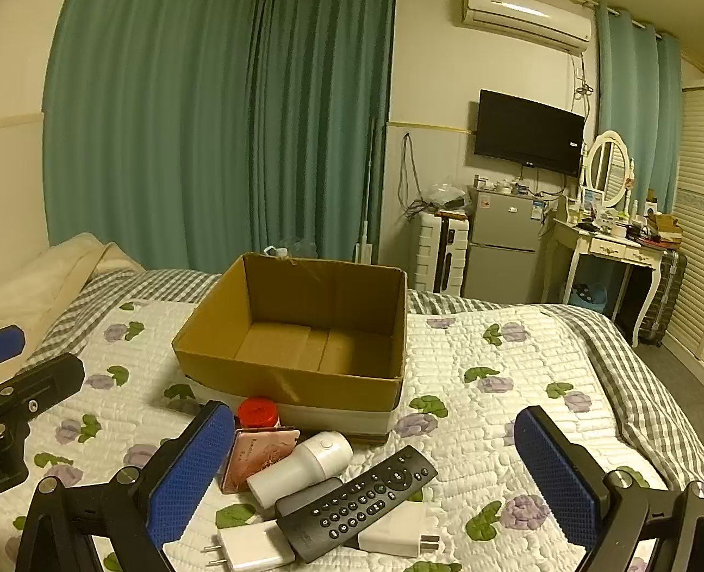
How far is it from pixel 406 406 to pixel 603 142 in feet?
6.983

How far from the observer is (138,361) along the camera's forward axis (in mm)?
403

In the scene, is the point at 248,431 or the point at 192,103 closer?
the point at 248,431

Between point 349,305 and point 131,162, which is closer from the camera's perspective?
point 349,305

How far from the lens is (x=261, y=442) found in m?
0.273

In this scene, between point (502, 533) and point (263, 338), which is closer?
point (502, 533)

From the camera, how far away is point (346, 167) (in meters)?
2.090

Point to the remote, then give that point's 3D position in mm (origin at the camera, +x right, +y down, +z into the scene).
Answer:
(358, 503), at (3, 181, 238)

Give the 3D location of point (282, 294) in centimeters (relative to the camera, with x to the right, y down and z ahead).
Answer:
(-10.1, 1.2, 48.2)

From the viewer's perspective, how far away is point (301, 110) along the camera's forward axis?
1964 millimetres

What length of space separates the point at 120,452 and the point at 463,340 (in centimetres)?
48.4

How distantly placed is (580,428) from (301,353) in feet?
1.252

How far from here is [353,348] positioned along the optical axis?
46.6 centimetres

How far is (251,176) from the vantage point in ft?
6.499

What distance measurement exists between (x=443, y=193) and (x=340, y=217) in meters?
0.705

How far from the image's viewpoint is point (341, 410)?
0.311m

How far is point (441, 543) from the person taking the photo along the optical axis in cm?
21.5

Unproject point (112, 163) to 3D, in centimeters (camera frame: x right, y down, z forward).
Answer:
(-100.6, -53.3, 107.3)
